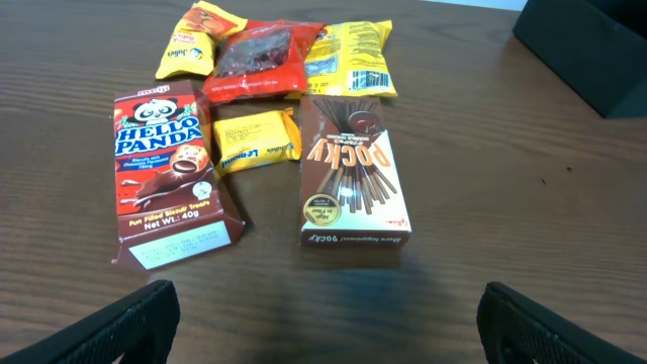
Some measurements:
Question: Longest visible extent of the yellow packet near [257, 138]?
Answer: My estimate is 6.5 cm.

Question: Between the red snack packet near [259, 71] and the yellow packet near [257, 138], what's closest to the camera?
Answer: The closer one is the yellow packet.

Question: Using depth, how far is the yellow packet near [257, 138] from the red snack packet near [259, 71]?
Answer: 8.1 cm or so.

